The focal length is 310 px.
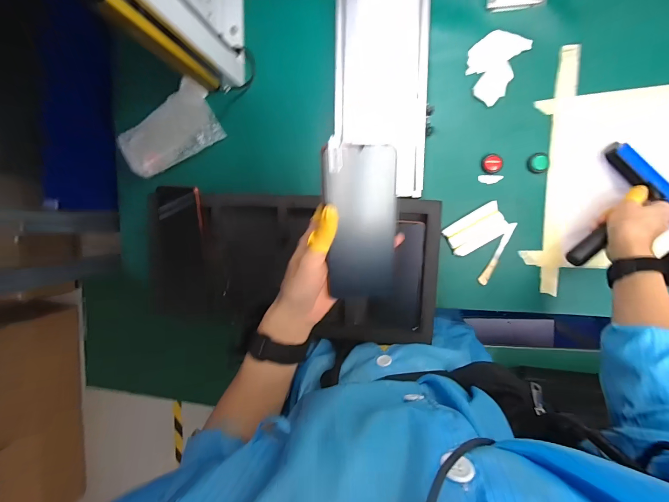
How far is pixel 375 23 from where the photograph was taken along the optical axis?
1.473ft

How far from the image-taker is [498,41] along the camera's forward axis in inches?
18.79

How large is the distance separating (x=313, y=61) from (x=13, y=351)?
143.5cm

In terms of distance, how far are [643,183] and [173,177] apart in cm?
76.7

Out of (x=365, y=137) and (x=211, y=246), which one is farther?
(x=211, y=246)

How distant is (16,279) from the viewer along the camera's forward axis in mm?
1074

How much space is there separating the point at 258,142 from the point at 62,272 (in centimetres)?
121.2

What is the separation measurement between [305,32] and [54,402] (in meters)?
1.701

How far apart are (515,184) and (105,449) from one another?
1.972m

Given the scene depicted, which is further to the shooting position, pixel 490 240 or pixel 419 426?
pixel 490 240

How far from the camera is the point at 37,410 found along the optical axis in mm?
1251

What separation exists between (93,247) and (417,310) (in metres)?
1.512

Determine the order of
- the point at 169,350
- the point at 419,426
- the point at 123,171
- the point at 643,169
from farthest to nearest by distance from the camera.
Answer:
the point at 169,350 → the point at 123,171 → the point at 643,169 → the point at 419,426

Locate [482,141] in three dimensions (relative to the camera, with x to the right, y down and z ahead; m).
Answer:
(0.239, -0.178, 0.504)

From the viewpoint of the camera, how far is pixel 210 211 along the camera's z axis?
0.504m

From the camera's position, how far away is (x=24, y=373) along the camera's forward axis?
3.873ft

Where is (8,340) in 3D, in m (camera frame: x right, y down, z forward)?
(-1.157, 0.319, 1.103)

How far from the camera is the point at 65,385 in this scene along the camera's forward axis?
4.400 ft

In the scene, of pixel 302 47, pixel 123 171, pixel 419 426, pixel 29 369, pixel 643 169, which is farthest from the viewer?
pixel 29 369

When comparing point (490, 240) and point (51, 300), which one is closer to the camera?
point (490, 240)

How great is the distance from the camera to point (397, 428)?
0.225m

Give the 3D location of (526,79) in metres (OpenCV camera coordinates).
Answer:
(0.297, -0.265, 0.480)

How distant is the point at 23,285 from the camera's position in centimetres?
110.3
